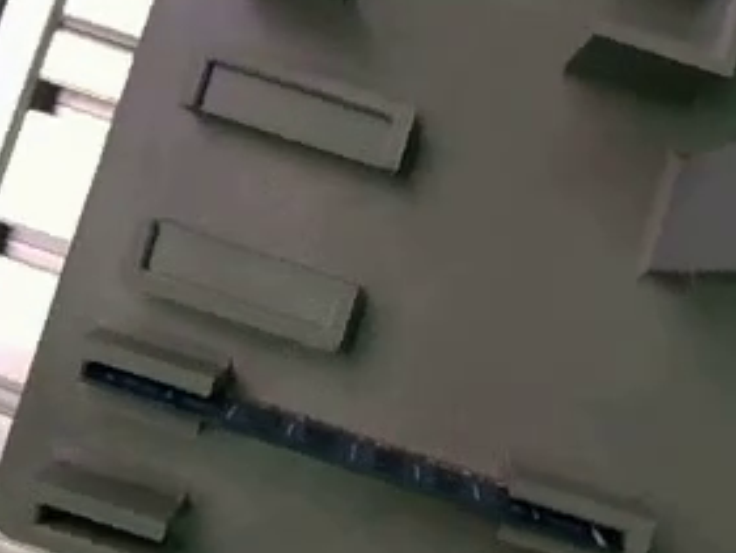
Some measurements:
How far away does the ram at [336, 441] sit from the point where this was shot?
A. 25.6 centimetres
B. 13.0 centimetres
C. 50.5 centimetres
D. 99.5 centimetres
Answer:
A
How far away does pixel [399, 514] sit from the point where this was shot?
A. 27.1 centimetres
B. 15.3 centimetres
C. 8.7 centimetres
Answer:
A
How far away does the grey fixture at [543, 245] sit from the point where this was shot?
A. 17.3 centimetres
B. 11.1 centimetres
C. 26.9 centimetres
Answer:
C
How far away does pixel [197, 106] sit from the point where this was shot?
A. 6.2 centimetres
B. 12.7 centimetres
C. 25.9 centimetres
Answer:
C
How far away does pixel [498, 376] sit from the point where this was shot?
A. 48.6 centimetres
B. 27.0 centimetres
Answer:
B
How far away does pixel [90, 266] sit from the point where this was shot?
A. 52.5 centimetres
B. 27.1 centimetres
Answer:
B
